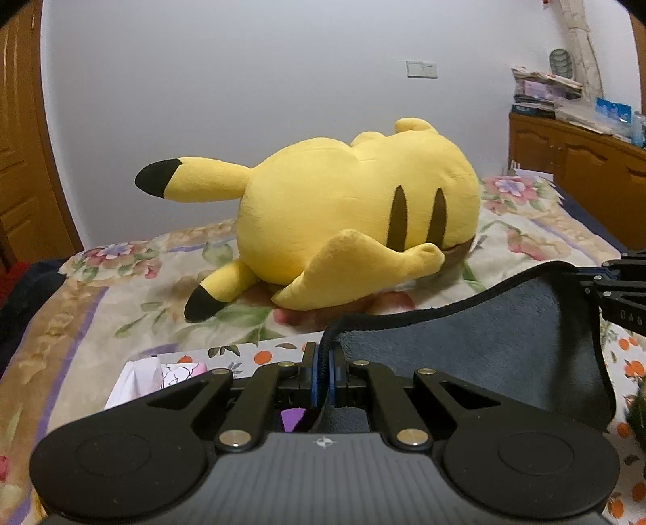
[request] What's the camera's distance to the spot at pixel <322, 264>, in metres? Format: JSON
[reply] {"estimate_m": 0.321}
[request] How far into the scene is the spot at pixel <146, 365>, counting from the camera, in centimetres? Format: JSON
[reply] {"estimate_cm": 21.5}
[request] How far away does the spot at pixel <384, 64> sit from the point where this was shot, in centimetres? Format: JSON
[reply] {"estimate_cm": 115.3}
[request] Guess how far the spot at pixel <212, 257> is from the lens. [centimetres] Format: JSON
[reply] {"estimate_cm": 59.0}
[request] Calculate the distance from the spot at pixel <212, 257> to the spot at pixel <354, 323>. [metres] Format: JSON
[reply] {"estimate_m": 0.494}
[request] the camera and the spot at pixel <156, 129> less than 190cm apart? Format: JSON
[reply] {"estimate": true}
